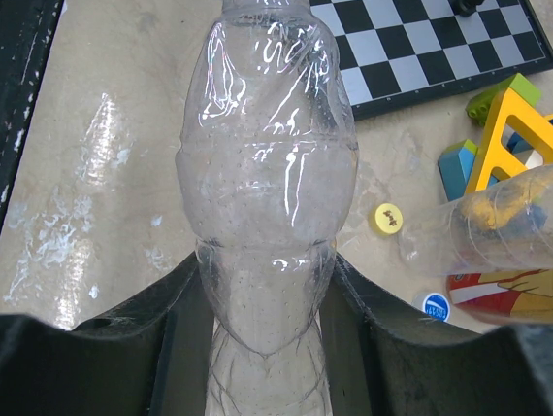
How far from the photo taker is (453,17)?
0.417m

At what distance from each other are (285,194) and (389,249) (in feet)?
0.947

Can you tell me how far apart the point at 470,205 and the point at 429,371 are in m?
0.255

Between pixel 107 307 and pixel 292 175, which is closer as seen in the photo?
pixel 292 175

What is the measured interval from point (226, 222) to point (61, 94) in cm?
28.4

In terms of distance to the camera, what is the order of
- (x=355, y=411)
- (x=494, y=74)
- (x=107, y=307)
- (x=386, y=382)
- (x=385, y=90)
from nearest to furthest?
1. (x=386, y=382)
2. (x=355, y=411)
3. (x=107, y=307)
4. (x=385, y=90)
5. (x=494, y=74)

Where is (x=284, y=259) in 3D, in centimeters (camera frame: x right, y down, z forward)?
(0.2, 1.3, 9.5)

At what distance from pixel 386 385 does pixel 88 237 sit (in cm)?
27.9

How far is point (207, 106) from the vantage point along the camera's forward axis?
9.6 centimetres

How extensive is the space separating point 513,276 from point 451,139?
0.164 m

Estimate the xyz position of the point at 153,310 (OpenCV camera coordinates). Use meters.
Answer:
(-0.027, 0.022, 0.083)

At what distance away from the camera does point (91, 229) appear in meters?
0.291

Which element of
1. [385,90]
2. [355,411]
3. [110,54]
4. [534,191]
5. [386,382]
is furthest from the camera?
[385,90]

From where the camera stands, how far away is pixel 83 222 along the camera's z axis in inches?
11.44

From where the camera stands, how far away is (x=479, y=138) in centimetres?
41.8

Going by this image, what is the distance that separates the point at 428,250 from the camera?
319 millimetres

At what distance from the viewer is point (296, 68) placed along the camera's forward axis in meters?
0.095

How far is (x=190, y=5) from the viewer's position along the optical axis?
1.166ft

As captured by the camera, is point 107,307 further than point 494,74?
No

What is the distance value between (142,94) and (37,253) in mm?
152

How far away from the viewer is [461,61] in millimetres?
406

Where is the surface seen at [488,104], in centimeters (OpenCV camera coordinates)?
(21.9, -10.7, 39.3)

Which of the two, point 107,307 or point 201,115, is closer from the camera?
point 201,115
